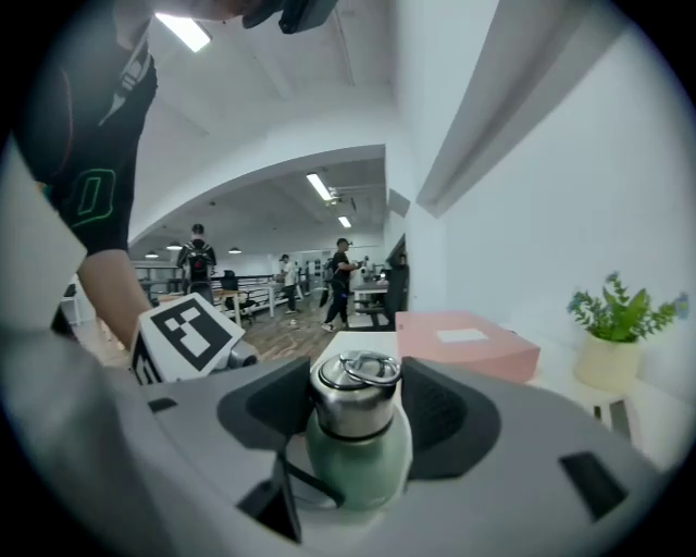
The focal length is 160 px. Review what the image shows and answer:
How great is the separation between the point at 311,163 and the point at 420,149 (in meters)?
1.177

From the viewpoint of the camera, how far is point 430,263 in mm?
1127

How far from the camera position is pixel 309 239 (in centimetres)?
475.7

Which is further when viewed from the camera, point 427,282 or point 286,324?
point 286,324

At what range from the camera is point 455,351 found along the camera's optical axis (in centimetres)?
22.2

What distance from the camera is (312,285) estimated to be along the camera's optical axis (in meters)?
4.818

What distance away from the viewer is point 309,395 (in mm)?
85

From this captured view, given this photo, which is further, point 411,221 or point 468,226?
point 411,221

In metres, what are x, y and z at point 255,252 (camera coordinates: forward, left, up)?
(4.233, 2.797, 0.713)

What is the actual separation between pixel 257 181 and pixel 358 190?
2.309 metres

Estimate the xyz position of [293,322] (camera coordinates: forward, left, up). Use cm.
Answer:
(323.0, 125.1, -92.8)

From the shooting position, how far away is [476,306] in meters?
0.650

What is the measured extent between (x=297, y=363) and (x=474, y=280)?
84.4 centimetres

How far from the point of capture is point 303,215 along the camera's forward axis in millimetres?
4693

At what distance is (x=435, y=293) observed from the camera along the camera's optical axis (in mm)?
1114

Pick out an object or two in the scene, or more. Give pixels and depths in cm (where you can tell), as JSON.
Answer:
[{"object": "ring", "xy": [368, 368]}, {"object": "plant", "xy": [620, 314]}, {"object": "steel lid", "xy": [353, 397], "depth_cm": 7.4}]

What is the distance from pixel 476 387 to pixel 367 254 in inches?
186.94
